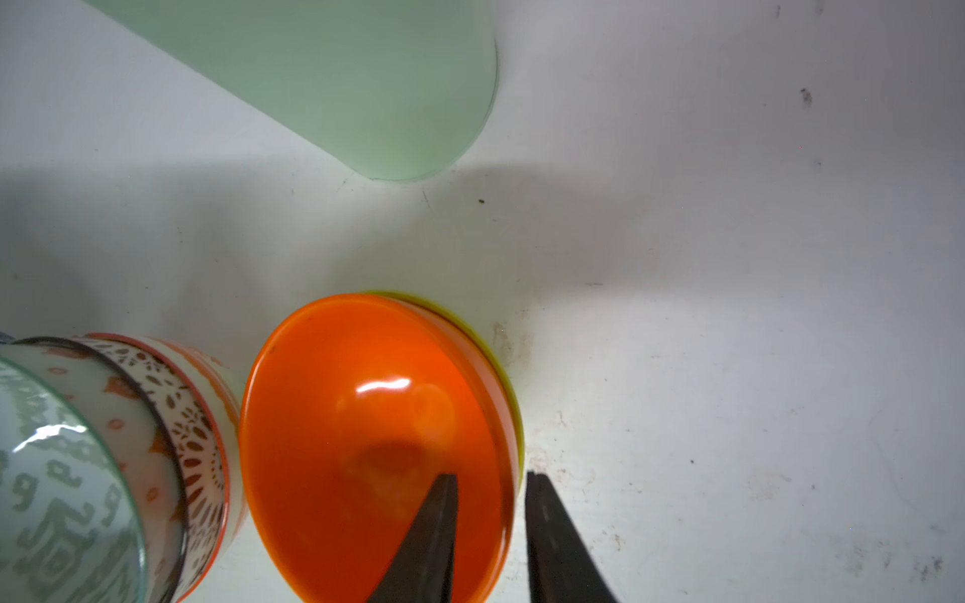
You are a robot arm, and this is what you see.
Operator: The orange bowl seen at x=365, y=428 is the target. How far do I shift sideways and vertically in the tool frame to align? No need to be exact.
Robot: 54 mm to the left, then 26 mm down
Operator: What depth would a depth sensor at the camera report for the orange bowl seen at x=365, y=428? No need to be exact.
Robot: approximately 149 mm
